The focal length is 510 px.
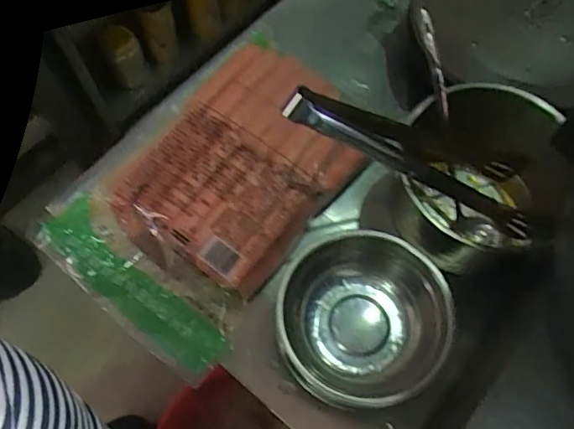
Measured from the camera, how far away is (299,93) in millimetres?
416

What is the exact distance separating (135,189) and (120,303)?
12.4 cm

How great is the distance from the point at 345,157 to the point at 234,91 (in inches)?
6.03

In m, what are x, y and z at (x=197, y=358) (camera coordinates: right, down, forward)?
(-0.086, 0.139, 0.491)

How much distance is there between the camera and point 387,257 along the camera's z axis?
0.509 metres

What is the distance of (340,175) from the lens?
577mm

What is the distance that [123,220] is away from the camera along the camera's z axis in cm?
56.1

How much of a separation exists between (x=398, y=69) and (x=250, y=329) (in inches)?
15.86

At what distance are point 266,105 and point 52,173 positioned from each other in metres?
0.896

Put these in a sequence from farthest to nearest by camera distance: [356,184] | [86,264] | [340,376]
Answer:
[356,184] → [86,264] → [340,376]

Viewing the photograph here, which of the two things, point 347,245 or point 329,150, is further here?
point 329,150

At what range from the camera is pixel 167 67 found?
1.444 metres

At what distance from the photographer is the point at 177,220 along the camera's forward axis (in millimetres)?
531

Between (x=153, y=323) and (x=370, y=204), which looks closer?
(x=153, y=323)

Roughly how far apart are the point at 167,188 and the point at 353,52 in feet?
1.467

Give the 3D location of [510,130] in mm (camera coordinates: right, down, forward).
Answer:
(251, -95, 571)

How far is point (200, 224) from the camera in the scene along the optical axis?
0.527 meters

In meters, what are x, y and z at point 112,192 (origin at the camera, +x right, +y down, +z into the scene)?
(-0.191, -0.024, 0.557)

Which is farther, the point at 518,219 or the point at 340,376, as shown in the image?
the point at 518,219

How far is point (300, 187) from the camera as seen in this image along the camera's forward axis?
1.828 feet

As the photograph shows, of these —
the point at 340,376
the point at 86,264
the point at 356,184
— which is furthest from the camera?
the point at 356,184

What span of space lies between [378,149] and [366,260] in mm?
116

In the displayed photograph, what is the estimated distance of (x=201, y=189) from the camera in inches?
21.38
